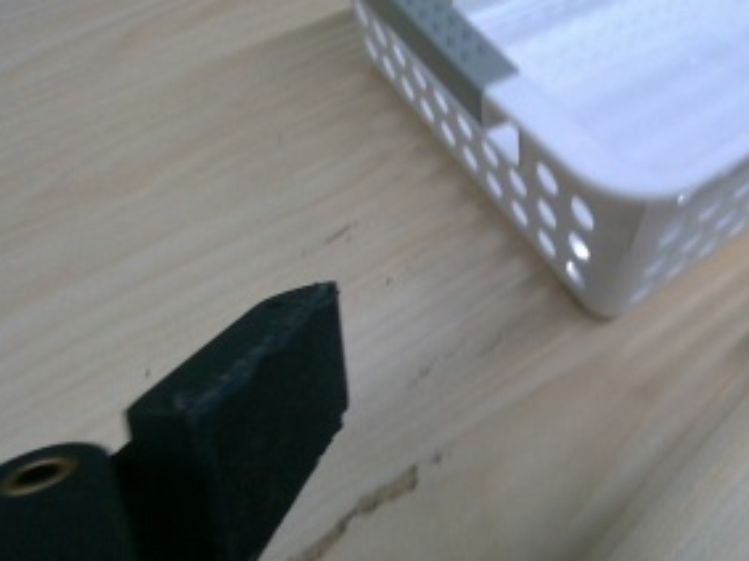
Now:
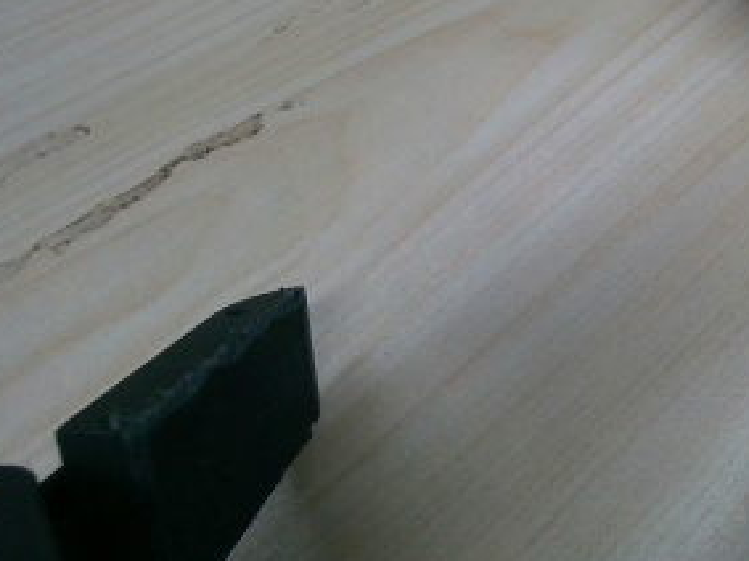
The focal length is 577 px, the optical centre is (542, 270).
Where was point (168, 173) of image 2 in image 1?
[344, 527]
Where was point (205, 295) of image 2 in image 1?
out of view
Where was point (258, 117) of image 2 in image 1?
[414, 470]
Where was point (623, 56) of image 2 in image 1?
[708, 416]
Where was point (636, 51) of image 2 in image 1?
[719, 411]
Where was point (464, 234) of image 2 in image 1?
out of view
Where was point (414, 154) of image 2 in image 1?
[546, 516]
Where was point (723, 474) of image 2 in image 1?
out of view
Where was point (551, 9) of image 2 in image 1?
[648, 361]
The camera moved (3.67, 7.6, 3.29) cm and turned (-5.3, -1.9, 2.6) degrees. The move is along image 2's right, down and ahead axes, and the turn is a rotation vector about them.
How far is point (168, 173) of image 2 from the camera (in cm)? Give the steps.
In image 1: (344, 527)
Lens distortion: small
Corrected for the turn = (344, 527) rotated by (5.3, 1.9, -2.6) degrees = (382, 471)
Shift in y = 471 - 173 = 298 px
Pixels from centre = 471 - 270 = 201 px
Depth = (focal length * move down - pixels from centre * move ahead) / shift = (577 * 7.6 - 201 * 3.29) / 298 = (4385.2 - 661.29) / 298 = 3723.91 / 298 = 12.5 cm
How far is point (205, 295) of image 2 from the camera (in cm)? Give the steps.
In image 1: out of view, so can't triangulate
Depth by eye ~ 11.1 cm
